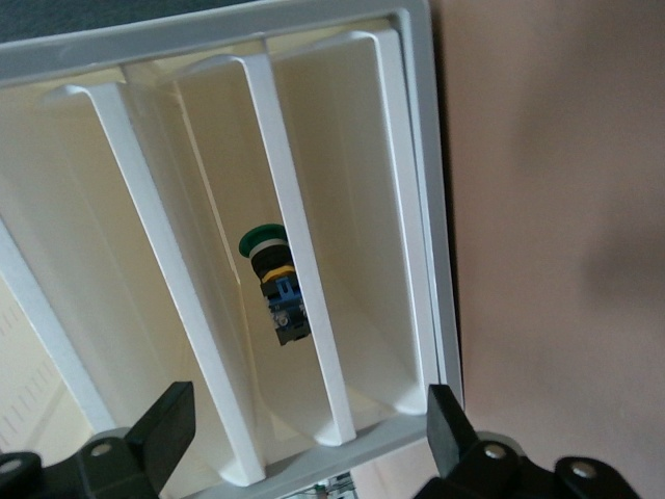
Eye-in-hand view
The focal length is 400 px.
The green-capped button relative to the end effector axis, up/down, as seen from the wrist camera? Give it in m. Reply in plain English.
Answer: In the end effector frame, the vertical misalignment between the approach axis and the green-capped button is 0.035m up.
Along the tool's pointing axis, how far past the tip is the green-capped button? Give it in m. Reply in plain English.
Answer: The along-axis distance from the fingertips to the green-capped button works out to 0.099m.
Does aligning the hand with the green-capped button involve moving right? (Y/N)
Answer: N
